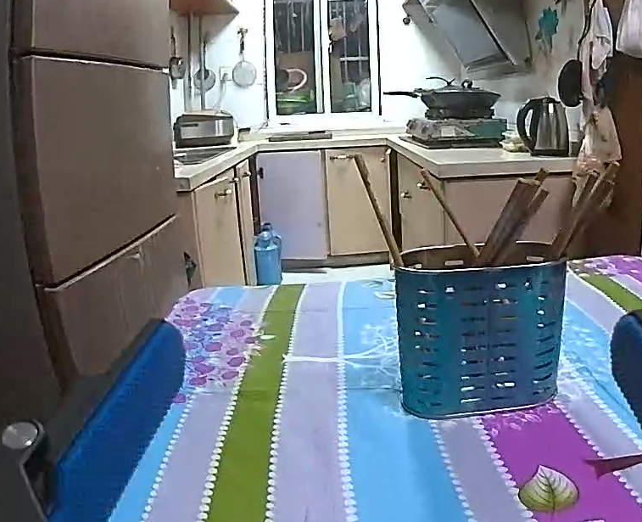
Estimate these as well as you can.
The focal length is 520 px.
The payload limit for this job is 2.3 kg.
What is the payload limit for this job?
The payload limit is 2.3 kg.
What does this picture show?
A kitchen with a table covered by a colourful striped cloth, a blue perforated holder with brown sticks in it, and cabinets, a stove and a kettle behind.
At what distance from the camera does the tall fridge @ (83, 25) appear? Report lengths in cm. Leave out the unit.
73.7
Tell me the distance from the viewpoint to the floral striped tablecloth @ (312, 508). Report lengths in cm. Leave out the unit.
34.3
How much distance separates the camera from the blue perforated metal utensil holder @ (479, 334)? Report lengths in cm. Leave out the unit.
41.4
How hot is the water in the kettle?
Can't tell from the photo.
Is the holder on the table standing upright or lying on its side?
It is standing upright.
